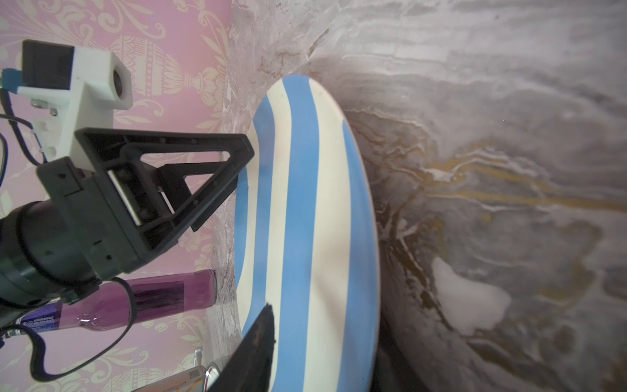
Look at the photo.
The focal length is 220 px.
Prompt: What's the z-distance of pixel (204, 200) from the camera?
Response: Around 13.0 centimeters.

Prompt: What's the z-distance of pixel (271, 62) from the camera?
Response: Around 20.2 centimeters.

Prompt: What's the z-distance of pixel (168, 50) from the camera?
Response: Around 37.2 centimeters.

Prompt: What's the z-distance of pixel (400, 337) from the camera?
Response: Around 8.4 centimeters.

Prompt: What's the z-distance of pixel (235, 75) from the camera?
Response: Around 30.3 centimeters.

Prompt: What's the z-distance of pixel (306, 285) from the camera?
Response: Around 11.5 centimeters.

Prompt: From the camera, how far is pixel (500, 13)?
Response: 6.4 centimeters, roughly.

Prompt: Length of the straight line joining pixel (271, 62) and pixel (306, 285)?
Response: The distance is about 18.2 centimeters.

